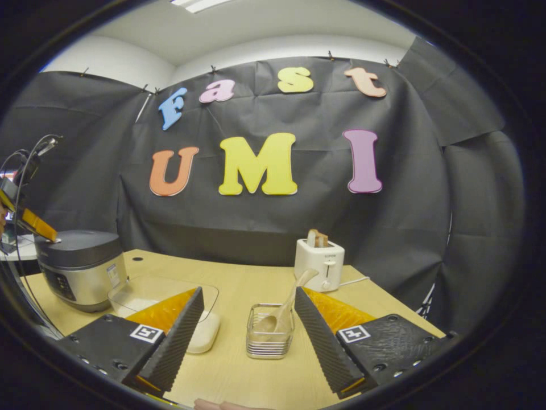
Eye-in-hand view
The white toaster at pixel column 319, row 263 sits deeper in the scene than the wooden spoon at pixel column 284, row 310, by 0.237 m.
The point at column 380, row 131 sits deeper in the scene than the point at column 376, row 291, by 0.217 m.
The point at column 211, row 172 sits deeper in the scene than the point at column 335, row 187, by 0.113 m.
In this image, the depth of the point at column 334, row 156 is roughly 0.732 m.
